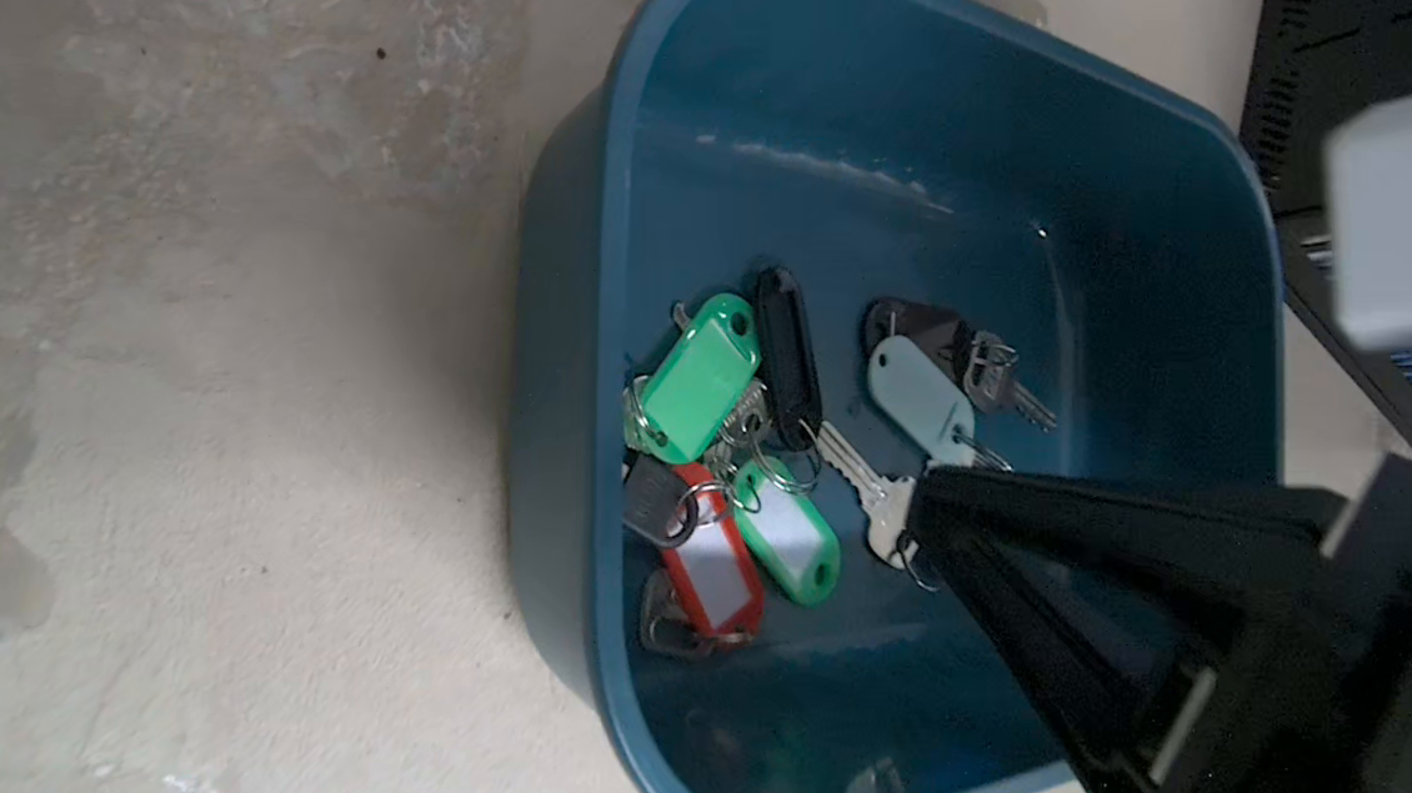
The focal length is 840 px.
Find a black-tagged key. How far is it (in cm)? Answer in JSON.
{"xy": [786, 354], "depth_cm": 23.3}
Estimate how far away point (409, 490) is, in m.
0.184
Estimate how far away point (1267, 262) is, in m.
0.257
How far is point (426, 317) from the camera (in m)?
0.186
